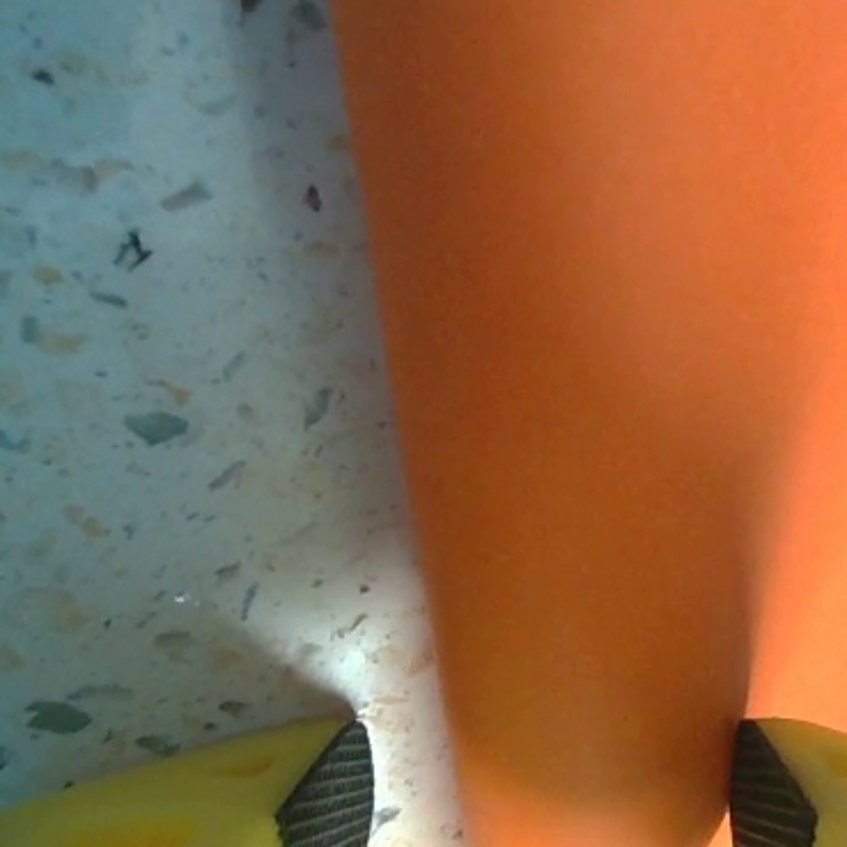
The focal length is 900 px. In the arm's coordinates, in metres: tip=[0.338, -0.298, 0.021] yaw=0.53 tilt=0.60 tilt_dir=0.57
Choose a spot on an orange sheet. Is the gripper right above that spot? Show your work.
Orange sheet: pixel (687, 134)
Going straight down, the gripper lands at: (544, 758)
Offset right in the picture ≈ 0.010 m
Offset up in the picture ≈ 0.063 m
Picture right, in the arm's axes = (cos(yaw), sin(yaw)) = (cos(0.53), sin(0.53)) = (0.863, 0.506)
Picture up, in the arm's axes = (-sin(yaw), cos(yaw)) = (-0.506, 0.863)
Move = offset right × picture right + offset up × picture up = 0.010 × (0.863, 0.506) + 0.063 × (-0.506, 0.863) = (-0.023, 0.059) m
Target = tip + move = (0.338, -0.298) + (-0.023, 0.059) = (0.315, -0.239) m
Distance to move = √((-0.023)² + 0.059²) = 0.063 m
Lined up (within 0.02 m)? 0.063 ≥ 0.02, so no
